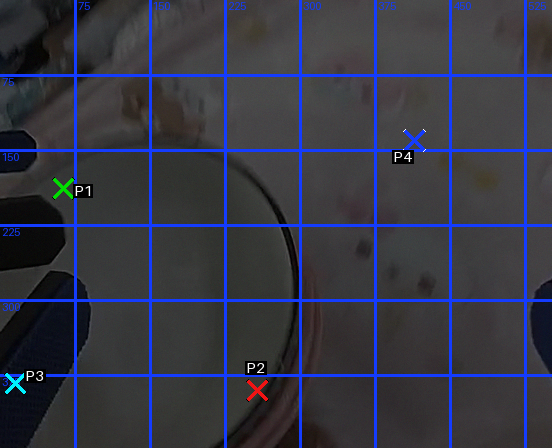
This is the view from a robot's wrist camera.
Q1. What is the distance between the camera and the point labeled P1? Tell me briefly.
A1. Its depth is about 186 millimeters.

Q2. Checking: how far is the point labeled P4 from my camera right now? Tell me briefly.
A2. 269 millimeters.

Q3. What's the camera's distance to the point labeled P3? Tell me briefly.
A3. The point labeled P3 sits about 80 millimeters away.

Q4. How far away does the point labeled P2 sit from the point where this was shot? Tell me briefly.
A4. Estimated at 135 millimeters.

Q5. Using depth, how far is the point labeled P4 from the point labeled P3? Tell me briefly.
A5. They're about 234 millimeters apart.

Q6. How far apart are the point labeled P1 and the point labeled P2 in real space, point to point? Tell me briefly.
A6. About 105 millimeters apart.

